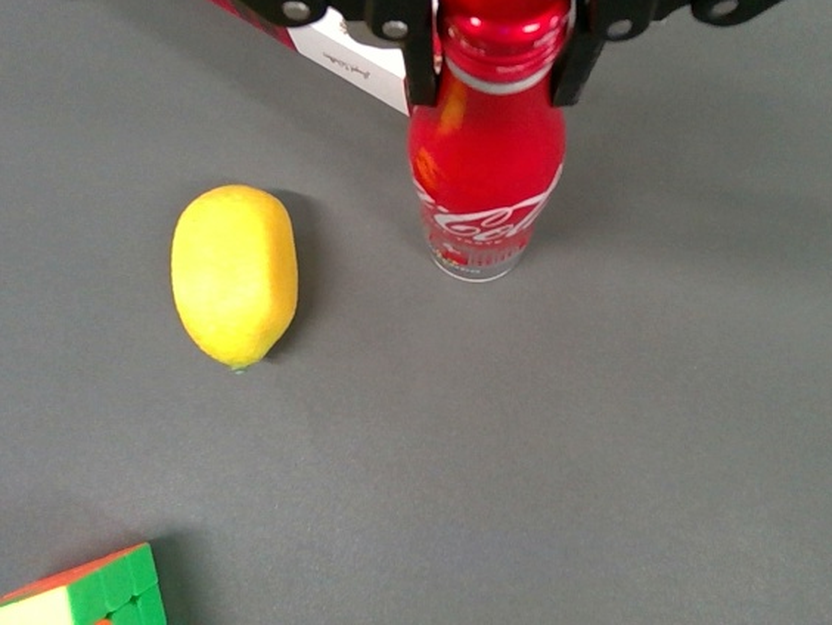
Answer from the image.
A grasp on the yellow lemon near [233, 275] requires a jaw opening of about five centimetres.
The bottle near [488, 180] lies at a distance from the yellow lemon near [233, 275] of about thirteen centimetres.
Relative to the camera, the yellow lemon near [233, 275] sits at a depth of twenty-four centimetres.
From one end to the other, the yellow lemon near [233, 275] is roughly eight centimetres.
